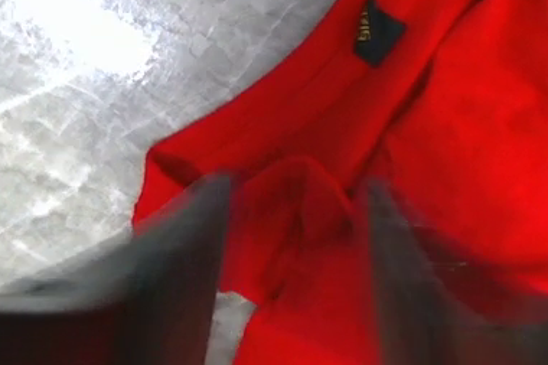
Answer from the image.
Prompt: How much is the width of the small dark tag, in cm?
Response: 1.4

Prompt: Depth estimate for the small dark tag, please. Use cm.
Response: 17.5

